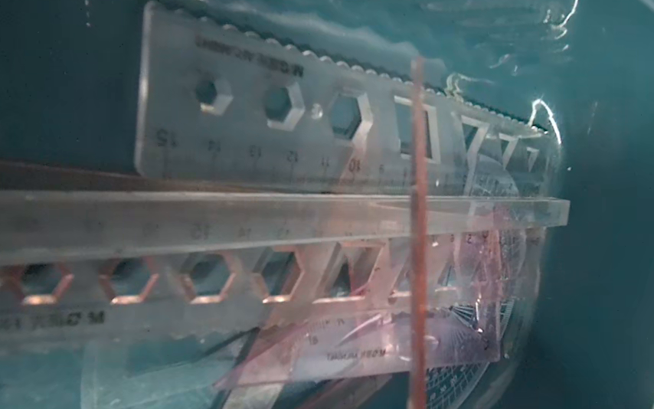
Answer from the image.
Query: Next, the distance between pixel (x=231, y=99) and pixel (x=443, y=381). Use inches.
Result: 5.3 inches
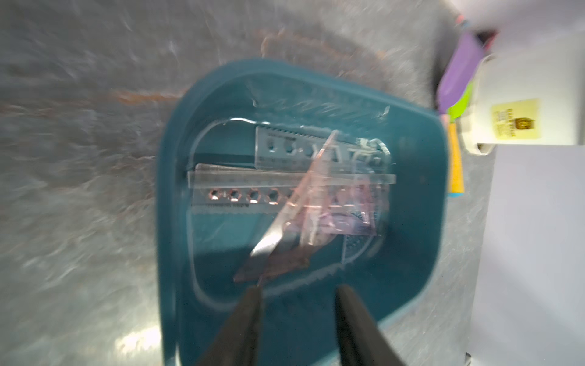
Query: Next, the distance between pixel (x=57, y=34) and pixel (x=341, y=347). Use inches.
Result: 7.5 inches
